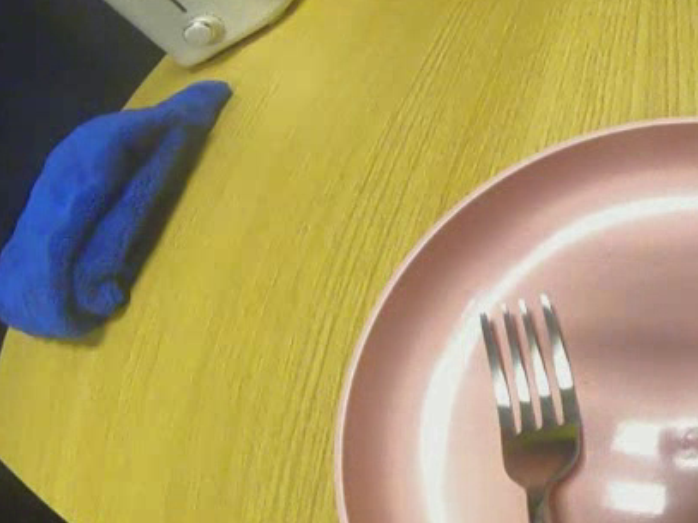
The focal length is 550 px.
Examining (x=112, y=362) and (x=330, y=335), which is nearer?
(x=330, y=335)

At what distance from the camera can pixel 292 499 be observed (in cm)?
18.4

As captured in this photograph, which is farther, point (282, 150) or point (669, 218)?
point (282, 150)

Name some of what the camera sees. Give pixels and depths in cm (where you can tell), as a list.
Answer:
- blue cloth (98,213)
- silver fork (532,402): 14.5 cm

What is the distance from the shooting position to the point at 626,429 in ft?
0.420

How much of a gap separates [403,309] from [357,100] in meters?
0.171

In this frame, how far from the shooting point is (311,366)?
208 millimetres

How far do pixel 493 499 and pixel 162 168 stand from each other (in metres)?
0.272

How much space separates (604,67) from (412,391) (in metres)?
0.178

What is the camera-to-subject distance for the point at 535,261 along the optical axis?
0.544ft

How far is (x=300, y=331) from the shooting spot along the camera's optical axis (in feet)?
0.720

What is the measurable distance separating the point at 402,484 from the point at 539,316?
0.071 metres

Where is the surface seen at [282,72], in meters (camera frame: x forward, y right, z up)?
(0.362, -0.057, 0.148)

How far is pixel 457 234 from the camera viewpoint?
0.167 m

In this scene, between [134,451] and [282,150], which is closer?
[134,451]

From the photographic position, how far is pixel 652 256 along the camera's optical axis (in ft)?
0.481

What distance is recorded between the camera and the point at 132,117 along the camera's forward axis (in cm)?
30.9

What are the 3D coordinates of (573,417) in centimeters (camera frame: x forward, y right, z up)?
(13.6, 6.0, -4.9)
